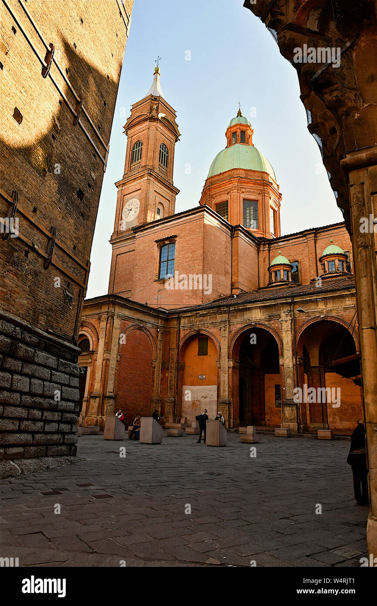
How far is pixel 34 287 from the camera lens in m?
8.46

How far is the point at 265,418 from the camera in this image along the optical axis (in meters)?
25.3

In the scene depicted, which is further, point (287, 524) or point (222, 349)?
point (222, 349)

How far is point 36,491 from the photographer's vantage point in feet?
18.7

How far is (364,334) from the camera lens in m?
3.65

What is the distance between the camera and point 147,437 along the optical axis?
1417 cm

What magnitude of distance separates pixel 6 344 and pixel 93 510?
3.77 m

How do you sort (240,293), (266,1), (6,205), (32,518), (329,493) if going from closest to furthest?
(32,518) < (266,1) < (329,493) < (6,205) < (240,293)

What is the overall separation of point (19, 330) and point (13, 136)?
3.86 m

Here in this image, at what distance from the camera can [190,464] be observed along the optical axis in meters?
9.05

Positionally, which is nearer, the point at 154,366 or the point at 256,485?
the point at 256,485

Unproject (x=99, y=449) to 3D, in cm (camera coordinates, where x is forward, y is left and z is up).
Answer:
(1196, 277, -457)

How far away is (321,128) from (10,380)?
6997 mm

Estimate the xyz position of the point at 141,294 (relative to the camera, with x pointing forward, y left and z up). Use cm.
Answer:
(2991, 370, 70)

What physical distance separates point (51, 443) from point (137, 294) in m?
22.0

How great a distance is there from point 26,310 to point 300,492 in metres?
6.33

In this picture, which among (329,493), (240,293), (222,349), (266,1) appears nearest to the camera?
(266,1)

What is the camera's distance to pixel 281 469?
8.83 meters

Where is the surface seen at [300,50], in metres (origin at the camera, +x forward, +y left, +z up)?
(5.15, -1.50, 3.40)

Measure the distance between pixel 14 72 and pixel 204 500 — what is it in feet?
28.0

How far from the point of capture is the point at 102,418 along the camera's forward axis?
65.8ft

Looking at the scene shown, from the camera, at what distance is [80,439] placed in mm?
15297

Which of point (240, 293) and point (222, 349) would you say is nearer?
point (222, 349)
